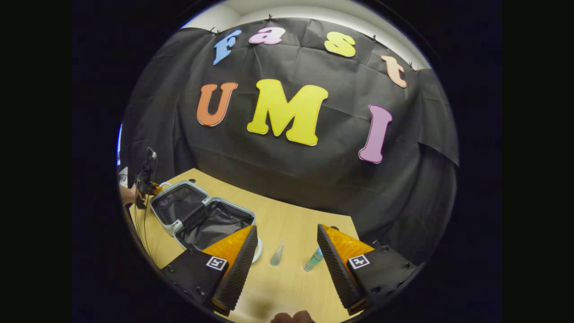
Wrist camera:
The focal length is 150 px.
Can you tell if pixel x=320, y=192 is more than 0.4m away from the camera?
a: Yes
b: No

a: Yes

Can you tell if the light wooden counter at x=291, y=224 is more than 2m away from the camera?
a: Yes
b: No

b: No

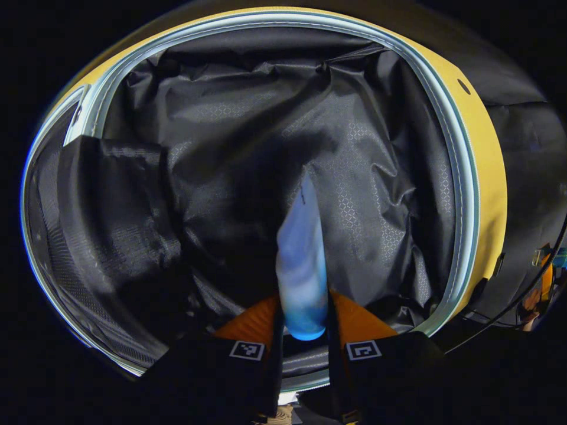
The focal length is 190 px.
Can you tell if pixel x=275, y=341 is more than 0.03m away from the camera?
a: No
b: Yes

b: Yes

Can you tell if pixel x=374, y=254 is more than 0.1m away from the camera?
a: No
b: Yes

b: Yes

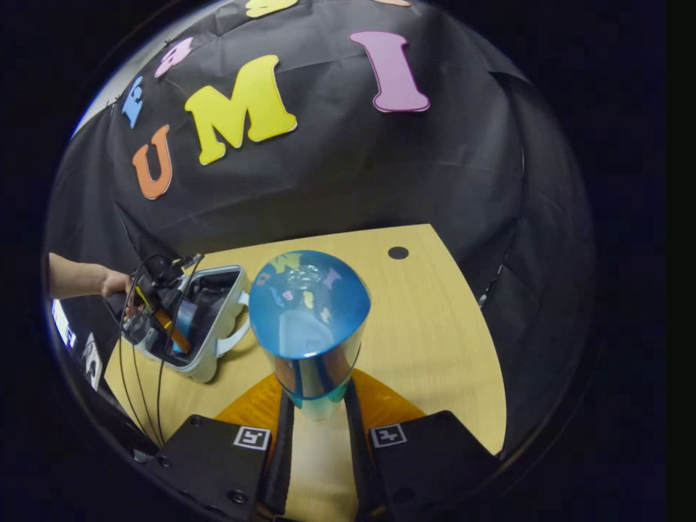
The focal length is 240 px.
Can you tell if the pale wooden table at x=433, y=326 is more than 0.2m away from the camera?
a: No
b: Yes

b: Yes

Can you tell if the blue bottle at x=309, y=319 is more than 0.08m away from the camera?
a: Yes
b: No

b: No

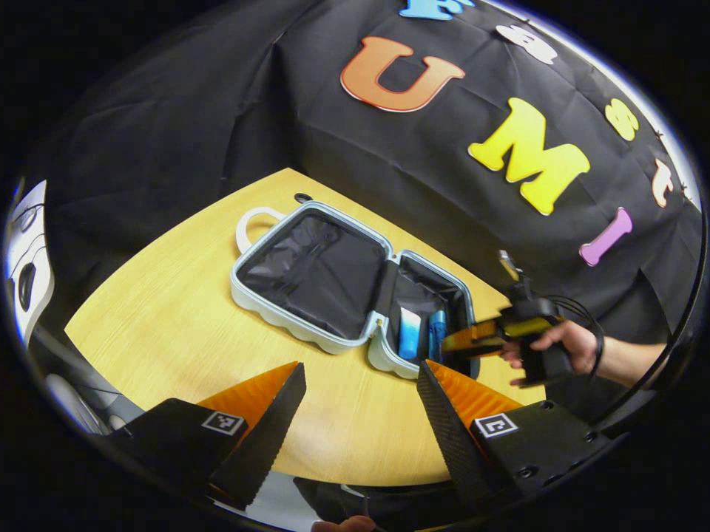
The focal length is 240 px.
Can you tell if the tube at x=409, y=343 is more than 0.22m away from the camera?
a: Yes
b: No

a: Yes

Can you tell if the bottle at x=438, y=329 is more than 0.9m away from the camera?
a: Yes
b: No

b: No

